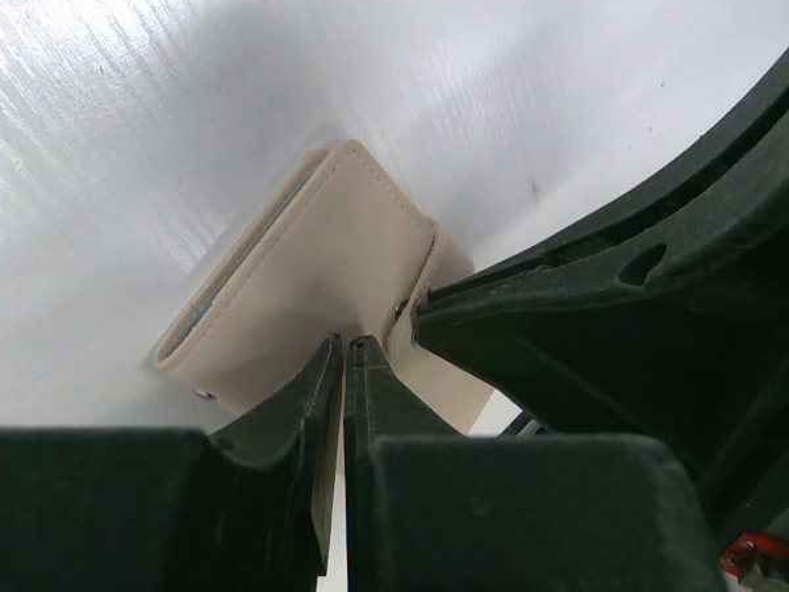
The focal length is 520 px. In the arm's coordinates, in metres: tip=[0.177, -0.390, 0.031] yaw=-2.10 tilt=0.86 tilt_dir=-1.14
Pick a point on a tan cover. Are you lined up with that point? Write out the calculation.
Tan cover: at (339, 249)
Going straight down, the gripper lands at: (325, 334)
Offset right in the picture ≈ -0.002 m
Offset up in the picture ≈ 0.029 m
Picture right, in the arm's axes = (cos(yaw), sin(yaw)) = (cos(-2.10), sin(-2.10)) = (-0.505, -0.863)
Picture up, in the arm's axes = (-sin(yaw), cos(yaw)) = (0.863, -0.505)
Move = offset right * picture right + offset up * picture up = -0.002 * (-0.505, -0.863) + 0.029 * (0.863, -0.505) = (0.026, -0.013) m
Goal = tip + move = (0.177, -0.390) + (0.026, -0.013) = (0.203, -0.403) m
Distance to move = sqrt(0.026^2 + (-0.013)^2) = 0.029 m
Lined up (within 0.02 m)? 0.029 >= 0.02, so no
